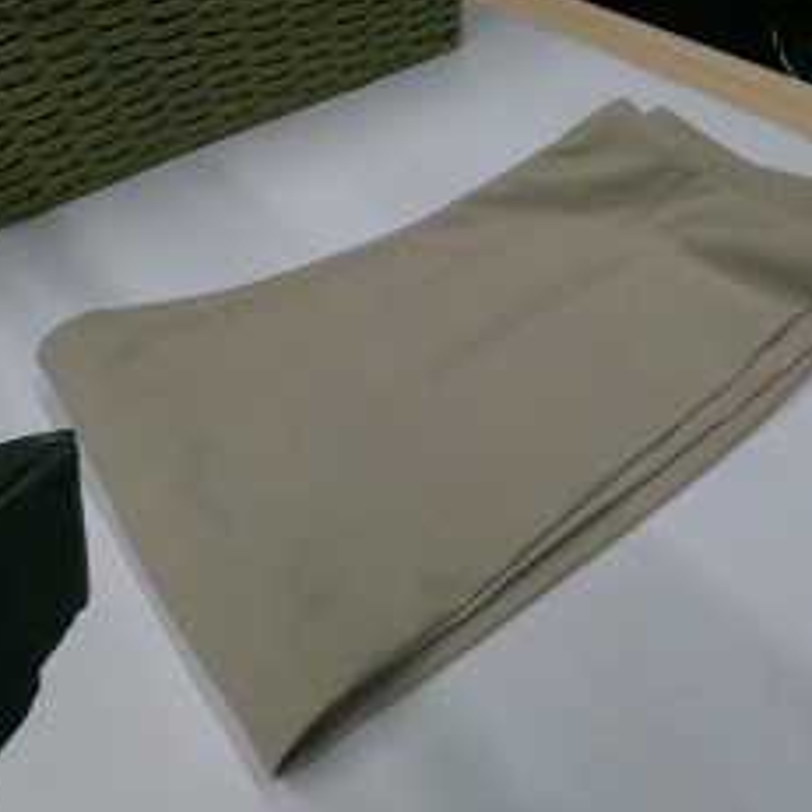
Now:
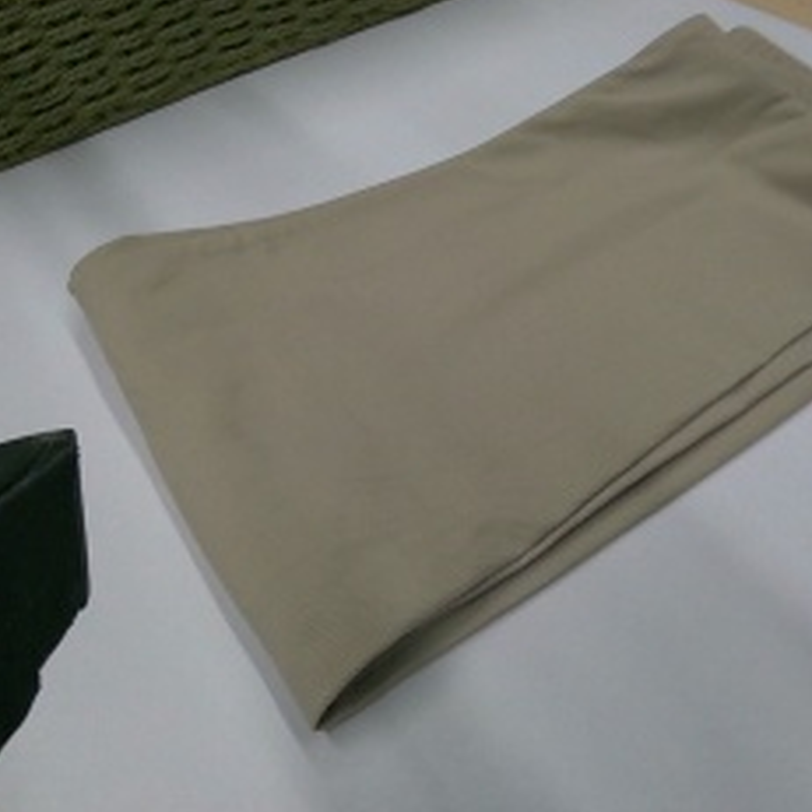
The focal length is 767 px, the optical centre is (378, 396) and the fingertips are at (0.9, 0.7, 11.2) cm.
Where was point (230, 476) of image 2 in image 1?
[193, 539]
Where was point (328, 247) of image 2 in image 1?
[284, 317]
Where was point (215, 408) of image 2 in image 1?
[178, 474]
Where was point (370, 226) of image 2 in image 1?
[323, 296]
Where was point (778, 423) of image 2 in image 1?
[697, 475]
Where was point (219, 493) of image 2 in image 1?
[183, 556]
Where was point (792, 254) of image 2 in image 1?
[708, 318]
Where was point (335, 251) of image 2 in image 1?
[290, 321]
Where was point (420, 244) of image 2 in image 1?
[369, 313]
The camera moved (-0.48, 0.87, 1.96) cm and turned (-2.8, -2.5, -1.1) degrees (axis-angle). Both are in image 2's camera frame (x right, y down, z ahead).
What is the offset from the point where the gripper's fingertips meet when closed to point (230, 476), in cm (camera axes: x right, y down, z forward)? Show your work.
Same point in image 1: (193, 539)
Lens distortion: small
With the camera's turn undone = (193, 539) rotated by (2.8, 2.5, 1.1) degrees = (227, 496)
Parallax in y = 496 − 476 = 20 px
Pixels from centre = 496 − 396 = 100 px
Depth = (focal length × move down − pixels from centre × move ahead) / parallax = (767 × 0.87 − 100 × 1.96) / 20 = (667.29 − 196) / 20 = 471.29 / 20 = 23.6 cm
Right of the camera = (x − centre x) × depth / focal length = (230 − 378) × 23.6 / 767 = -4.6 cm
Down from the camera = (y − centre y) × depth / focal length = (476 − 396) × 23.6 / 767 = 2.5 cm
From the fingertips = (right, down, depth) − fingertips = (-4.6, 2.5, 23.6) − (0.9, 0.7, 11.2) = (-5.5, 1.8, 12.4) cm
Between the fingers? no
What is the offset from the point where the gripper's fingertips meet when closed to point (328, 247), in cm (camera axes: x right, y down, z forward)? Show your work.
Same point in image 1: (284, 317)
Lens distortion: small
With the camera's turn undone = (284, 317) rotated by (2.8, 2.5, 1.1) degrees = (319, 278)
Parallax in y = 278 − 247 = 31 px
Pixels from centre = 278 − 396 = -118 px
Depth = (focal length × move down − pixels from centre × move ahead) / parallax = (767 × 0.87 − (-118) × 1.96) / 31 = (667.29 − (-231.28)) / 31 = 898.57 / 31 = 29.0 cm
Right of the camera = (x − centre x) × depth / focal length = (328 − 378) × 29.0 / 767 = -1.9 cm
Down from the camera = (y − centre y) × depth / focal length = (247 − 396) × 29.0 / 767 = -5.6 cm
From the fingertips = (right, down, depth) − fingertips = (-1.9, -5.6, 29.0) − (0.9, 0.7, 11.2) = (-2.8, -6.3, 17.8) cm
Between the fingers? no
